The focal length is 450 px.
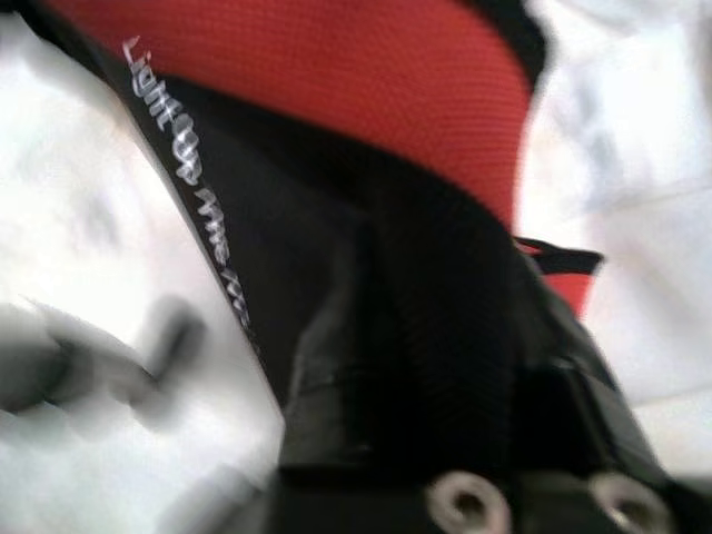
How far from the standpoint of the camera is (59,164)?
0.78 m

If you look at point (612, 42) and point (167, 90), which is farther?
point (612, 42)

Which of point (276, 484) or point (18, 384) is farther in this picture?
point (18, 384)

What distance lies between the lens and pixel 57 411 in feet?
1.30

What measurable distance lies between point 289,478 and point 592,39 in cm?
106.2

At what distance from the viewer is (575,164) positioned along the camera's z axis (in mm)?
817

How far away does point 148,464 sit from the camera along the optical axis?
705mm

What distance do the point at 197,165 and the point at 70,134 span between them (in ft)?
2.64

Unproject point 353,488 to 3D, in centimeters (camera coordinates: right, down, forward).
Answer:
(0.0, 3.1, 6.1)

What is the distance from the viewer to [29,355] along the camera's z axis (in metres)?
0.39

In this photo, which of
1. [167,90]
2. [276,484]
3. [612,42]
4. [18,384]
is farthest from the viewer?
[612,42]

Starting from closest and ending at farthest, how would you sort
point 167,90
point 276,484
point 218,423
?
point 276,484 < point 167,90 < point 218,423

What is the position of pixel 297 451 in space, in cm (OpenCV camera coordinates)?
(-0.9, 2.9, 6.9)

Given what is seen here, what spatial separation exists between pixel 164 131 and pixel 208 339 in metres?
0.66

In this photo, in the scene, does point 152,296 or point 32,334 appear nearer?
point 32,334

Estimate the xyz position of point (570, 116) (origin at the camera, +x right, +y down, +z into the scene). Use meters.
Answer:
(0.405, -0.275, 0.843)

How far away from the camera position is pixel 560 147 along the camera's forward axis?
0.83m

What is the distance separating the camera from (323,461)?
6.6cm

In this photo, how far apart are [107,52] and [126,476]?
0.77m

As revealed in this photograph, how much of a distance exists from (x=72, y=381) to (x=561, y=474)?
1.427 ft

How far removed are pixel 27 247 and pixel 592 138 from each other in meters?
1.01

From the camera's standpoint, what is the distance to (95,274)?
733 millimetres

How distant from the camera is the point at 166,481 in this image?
702 mm
